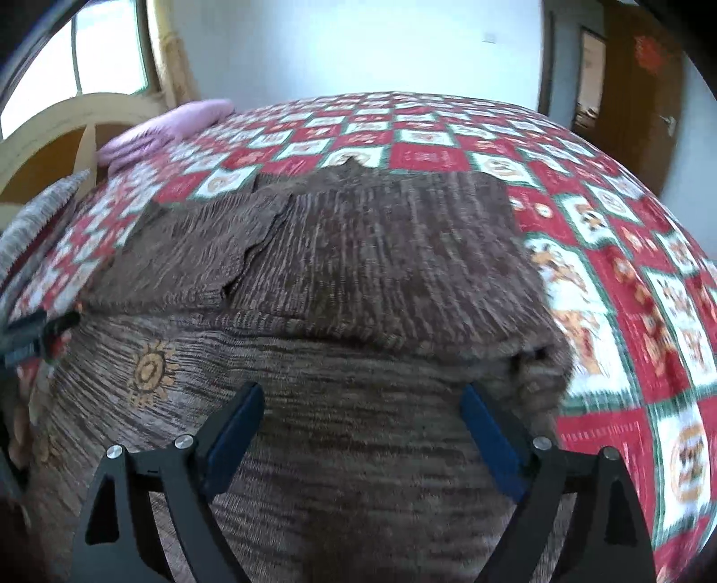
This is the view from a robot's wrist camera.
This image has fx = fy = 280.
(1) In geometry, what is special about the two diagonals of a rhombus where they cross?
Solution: They cross at right angles and cut each other in half.
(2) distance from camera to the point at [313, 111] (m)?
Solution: 0.598
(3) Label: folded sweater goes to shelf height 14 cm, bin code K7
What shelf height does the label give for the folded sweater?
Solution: 14 cm
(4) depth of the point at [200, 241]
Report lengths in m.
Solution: 0.221
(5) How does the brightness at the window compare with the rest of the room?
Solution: The window is much brighter than the rest of the room and looks washed out.
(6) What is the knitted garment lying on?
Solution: The knitted garment is lying on a bed with a patterned cover.
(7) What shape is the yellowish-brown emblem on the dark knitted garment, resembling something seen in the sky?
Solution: Sun
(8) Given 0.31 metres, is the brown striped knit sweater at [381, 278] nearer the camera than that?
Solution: Yes.
